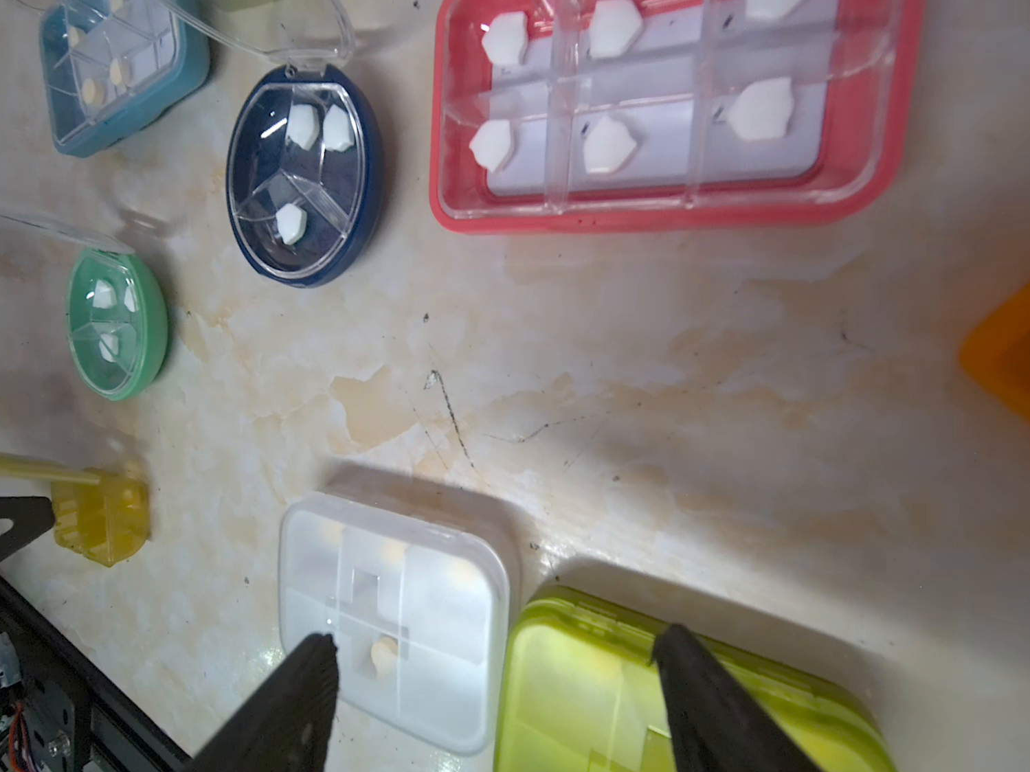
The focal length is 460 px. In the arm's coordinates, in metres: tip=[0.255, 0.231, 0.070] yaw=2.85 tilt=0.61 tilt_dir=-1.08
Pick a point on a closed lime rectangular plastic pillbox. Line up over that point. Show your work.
Closed lime rectangular plastic pillbox: at (582, 699)
Where the gripper would land: (587, 557)
Gap right in the picture ≈ 0.004 m
Gap up in the picture ≈ -0.032 m
Picture right, in the arm's axes = (cos(yaw), sin(yaw)) = (cos(2.85), sin(2.85)) = (-0.958, 0.287)
Picture up, in the arm's axes = (-sin(yaw), cos(yaw)) = (-0.287, -0.958)
Move = gap right * picture right + gap up * picture up = 0.004 * (-0.958, 0.287) + (-0.032) * (-0.287, -0.958) = (0.005, 0.032) m
Target = tip + move = (0.255, 0.231) + (0.005, 0.032) = (0.260, 0.263) m
Length of the move = sqrt(0.005^2 + 0.032^2) = 0.032 m
Lined up before the move (within 0.02 m)? 0.032 >= 0.02, so no
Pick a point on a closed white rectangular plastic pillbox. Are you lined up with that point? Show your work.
Closed white rectangular plastic pillbox: at (396, 618)
Where the gripper would land: (587, 557)
Gap right in the picture ≈ -0.062 m
Gap up in the picture ≈ -0.024 m
Picture right, in the arm's axes = (cos(yaw), sin(yaw)) = (cos(2.85), sin(2.85)) = (-0.958, 0.287)
Picture up, in the arm's axes = (-sin(yaw), cos(yaw)) = (-0.287, -0.958)
Move = gap right * picture right + gap up * picture up = -0.062 * (-0.958, 0.287) + (-0.024) * (-0.287, -0.958) = (0.066, 0.005) m
Target = tip + move = (0.255, 0.231) + (0.066, 0.005) = (0.321, 0.236) m
Length of the move = sqrt(0.066^2 + 0.005^2) = 0.066 m
Lined up (within 0.02 m)? 0.066 >= 0.02, so no
